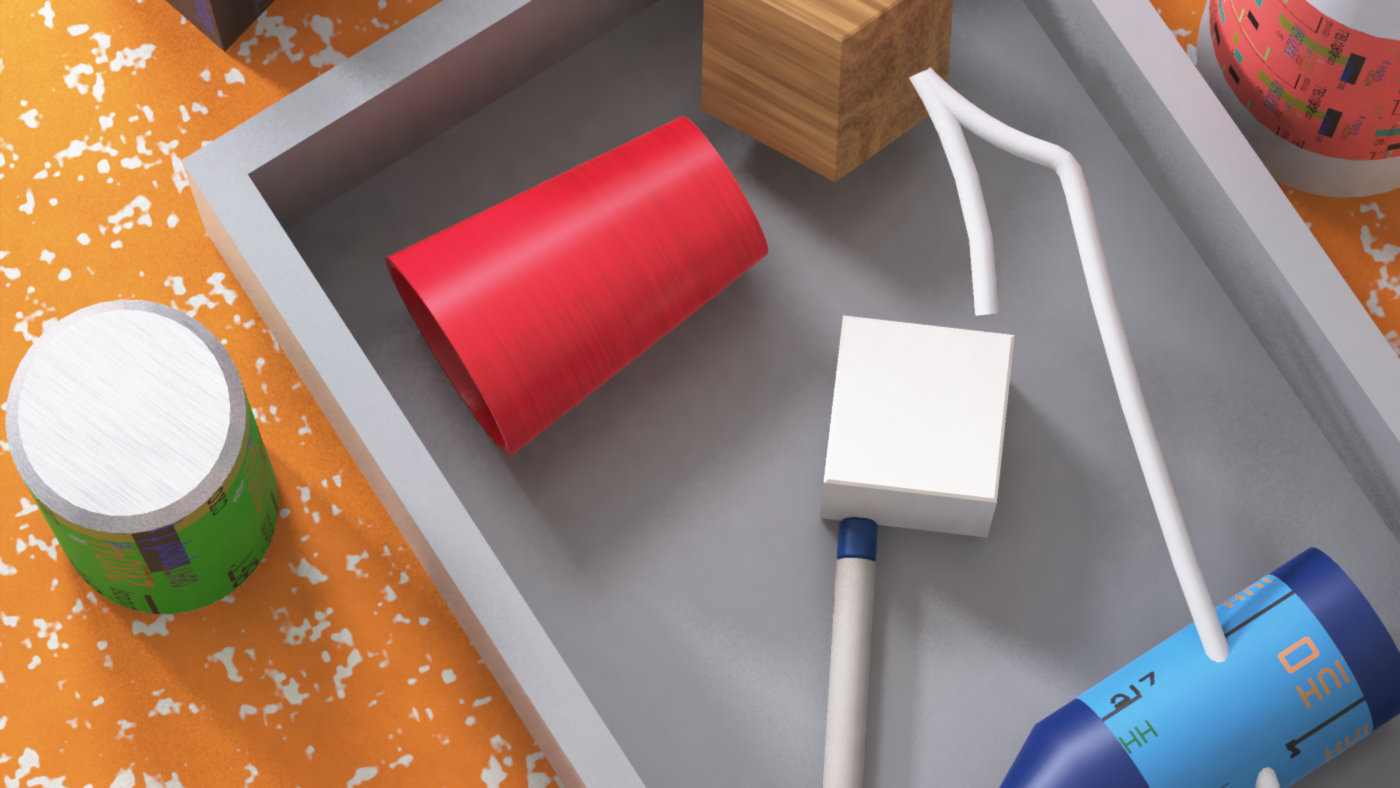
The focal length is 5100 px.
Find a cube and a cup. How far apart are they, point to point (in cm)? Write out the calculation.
Cube: pixel (917, 426), depth ≈ 146.7 cm
Cup: pixel (577, 276), depth ≈ 146.3 cm
Difference across the image ≈ 10.7 cm
Depth difference = 146.7 − 146.3 = 0.4 cm
Straight-line distance = √(difference across the image² + depth difference²) = √(10.7² + 0.4²) = 10.7 cm
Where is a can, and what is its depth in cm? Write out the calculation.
Pixel: (143, 455)
Opposite edges: (40, 509), (249, 405)
Span in pixels = √((249 − 40)² + (509 − 405)²) = 233 px
Real span ≈ 6.3 cm
Depth = focal length × real span / span in pixels = 5100 × 6.3 / 233 = 137.9 cm
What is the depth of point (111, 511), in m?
1.39
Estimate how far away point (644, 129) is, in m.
1.54
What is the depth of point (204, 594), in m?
1.49
